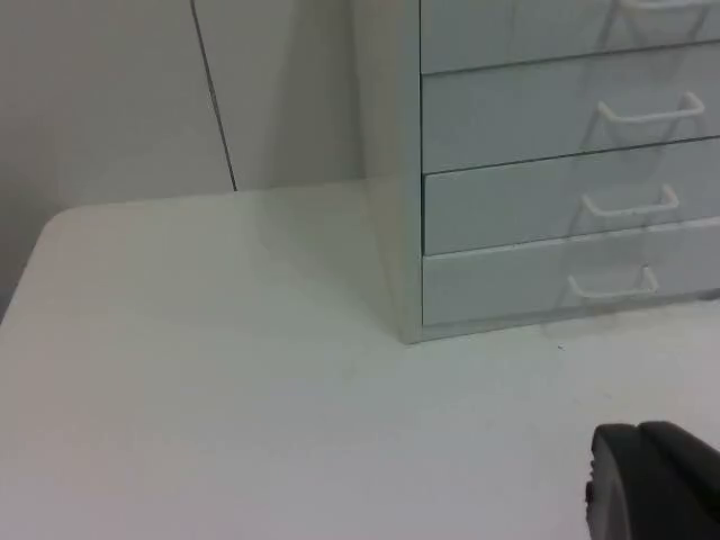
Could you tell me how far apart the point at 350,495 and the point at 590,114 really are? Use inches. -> Taking depth into account, the point at 350,495 and the point at 590,114 are 12.4 in apart.
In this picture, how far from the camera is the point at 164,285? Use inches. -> The camera sees the point at 164,285 at a depth of 26.9 in.
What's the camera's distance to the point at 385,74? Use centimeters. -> The camera sees the point at 385,74 at a depth of 48.8 cm.
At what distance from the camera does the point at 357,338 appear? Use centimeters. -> From where the picture was taken, the point at 357,338 is about 61.1 cm away.
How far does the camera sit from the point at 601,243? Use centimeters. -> In this image, the depth of the point at 601,243 is roughly 55.3 cm.
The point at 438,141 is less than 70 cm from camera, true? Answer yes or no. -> yes
